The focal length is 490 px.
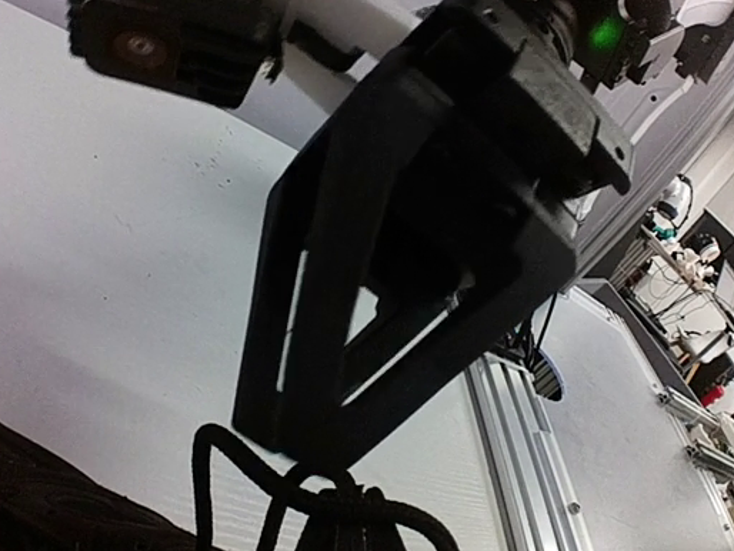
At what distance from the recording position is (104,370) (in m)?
0.235

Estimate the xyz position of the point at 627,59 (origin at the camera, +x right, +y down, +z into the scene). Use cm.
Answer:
(11.4, -9.3, 17.7)

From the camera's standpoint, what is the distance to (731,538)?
0.520 meters

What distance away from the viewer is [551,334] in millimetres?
632

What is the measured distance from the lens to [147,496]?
0.660ft

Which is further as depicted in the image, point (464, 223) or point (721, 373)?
point (721, 373)

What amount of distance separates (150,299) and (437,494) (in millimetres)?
234

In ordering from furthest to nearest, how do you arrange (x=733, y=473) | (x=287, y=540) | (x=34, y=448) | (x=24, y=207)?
(x=733, y=473) > (x=24, y=207) > (x=287, y=540) > (x=34, y=448)

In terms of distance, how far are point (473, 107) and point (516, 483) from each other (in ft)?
1.123

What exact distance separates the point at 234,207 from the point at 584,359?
515mm

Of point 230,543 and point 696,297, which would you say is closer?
point 230,543

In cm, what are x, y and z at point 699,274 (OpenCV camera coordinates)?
(253.4, 1.8, 312.9)

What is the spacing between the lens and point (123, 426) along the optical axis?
220 millimetres

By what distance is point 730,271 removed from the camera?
9.788ft

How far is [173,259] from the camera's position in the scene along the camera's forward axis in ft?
1.083

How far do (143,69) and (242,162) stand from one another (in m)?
0.390

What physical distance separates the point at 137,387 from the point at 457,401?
0.888ft

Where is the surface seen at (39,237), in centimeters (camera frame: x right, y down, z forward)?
(-20.9, -2.2, 26.2)

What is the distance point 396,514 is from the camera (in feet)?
0.287

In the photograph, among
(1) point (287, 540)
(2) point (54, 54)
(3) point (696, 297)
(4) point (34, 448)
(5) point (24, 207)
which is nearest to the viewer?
(4) point (34, 448)

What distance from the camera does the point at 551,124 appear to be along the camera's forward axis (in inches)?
3.87

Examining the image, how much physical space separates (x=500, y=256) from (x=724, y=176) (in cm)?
512.2
